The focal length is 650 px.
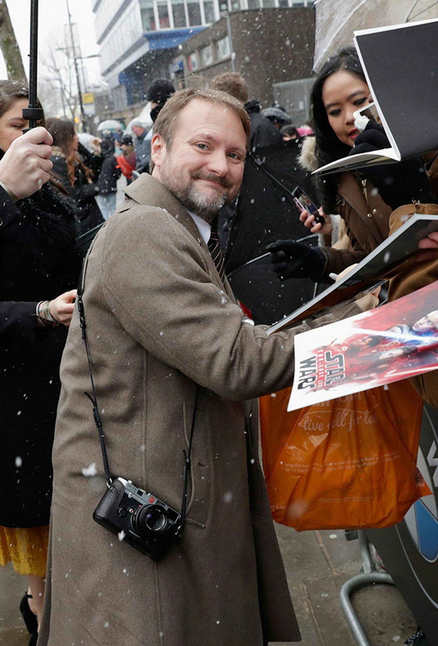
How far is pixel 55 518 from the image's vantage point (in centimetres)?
185

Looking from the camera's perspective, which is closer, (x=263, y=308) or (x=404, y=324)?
(x=404, y=324)

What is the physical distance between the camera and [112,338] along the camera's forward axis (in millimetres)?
1681

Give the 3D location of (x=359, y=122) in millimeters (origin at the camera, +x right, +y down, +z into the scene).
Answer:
(426, -608, 1979)

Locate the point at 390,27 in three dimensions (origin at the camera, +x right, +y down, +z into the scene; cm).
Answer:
(38, -66, 146)

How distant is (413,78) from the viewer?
1407mm

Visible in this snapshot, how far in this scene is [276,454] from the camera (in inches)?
71.2

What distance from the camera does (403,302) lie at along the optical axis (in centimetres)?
131

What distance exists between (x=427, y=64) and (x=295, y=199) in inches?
85.4

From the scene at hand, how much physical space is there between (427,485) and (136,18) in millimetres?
54773

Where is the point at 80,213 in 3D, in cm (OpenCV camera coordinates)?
(-72, -57, 337)

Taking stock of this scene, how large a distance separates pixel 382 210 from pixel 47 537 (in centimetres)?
189

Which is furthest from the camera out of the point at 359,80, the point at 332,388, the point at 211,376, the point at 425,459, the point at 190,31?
the point at 190,31

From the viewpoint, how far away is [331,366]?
1.26 meters

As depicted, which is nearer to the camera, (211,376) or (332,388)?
(332,388)

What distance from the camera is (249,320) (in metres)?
1.70

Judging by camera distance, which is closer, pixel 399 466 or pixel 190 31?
pixel 399 466

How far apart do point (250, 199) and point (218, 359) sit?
10.8 ft

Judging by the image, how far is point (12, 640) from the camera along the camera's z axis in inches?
120

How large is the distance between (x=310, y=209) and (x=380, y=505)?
208 cm

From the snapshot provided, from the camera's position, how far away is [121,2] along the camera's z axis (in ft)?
161

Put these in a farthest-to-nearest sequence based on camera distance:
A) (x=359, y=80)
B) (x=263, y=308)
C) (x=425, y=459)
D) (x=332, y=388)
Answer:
(x=263, y=308), (x=359, y=80), (x=425, y=459), (x=332, y=388)

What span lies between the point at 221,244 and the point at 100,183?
15.8 feet
